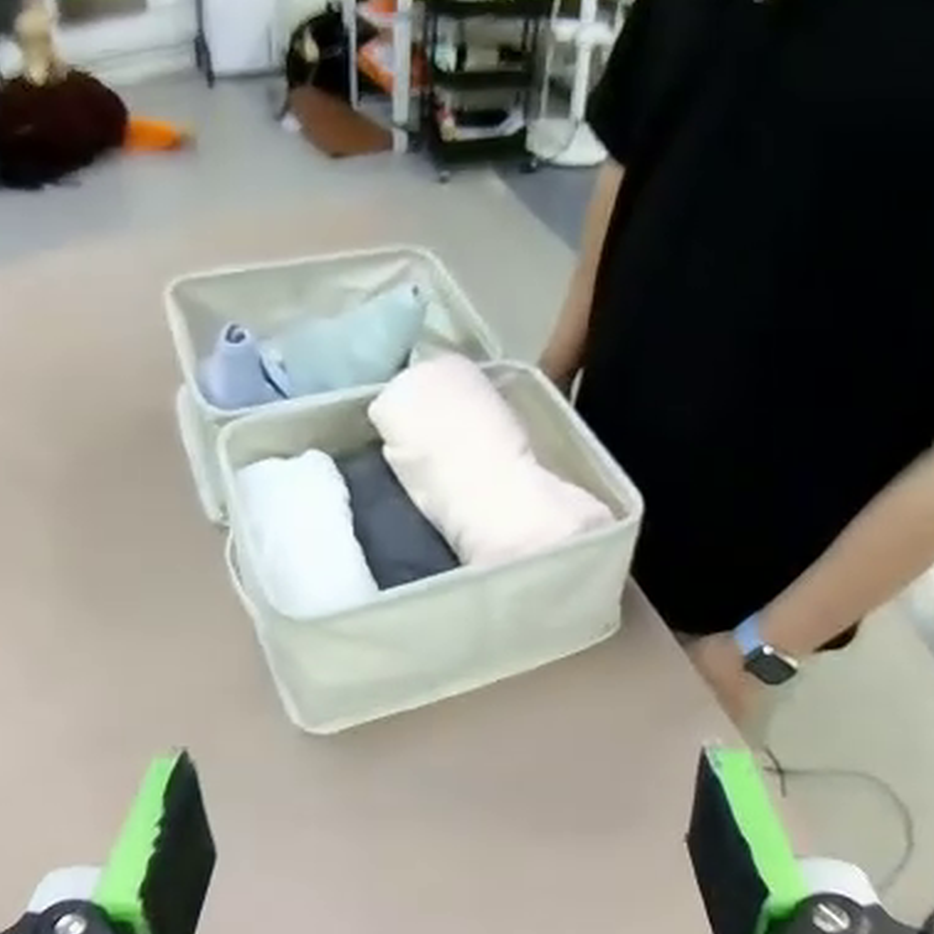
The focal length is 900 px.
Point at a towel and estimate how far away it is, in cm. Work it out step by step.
Position in the image: (460, 455)
Opposite edges: (429, 517), (523, 430)
Apparent span = √((523 - 429)² + (517 - 430)²) = 128 px
Actual span ≈ 9.9 cm
Distance = focal length · actual span / apparent span = 900 · 9.9 / 128 = 69.6 cm
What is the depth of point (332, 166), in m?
3.21
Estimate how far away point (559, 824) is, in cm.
61.7
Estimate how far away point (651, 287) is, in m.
0.72
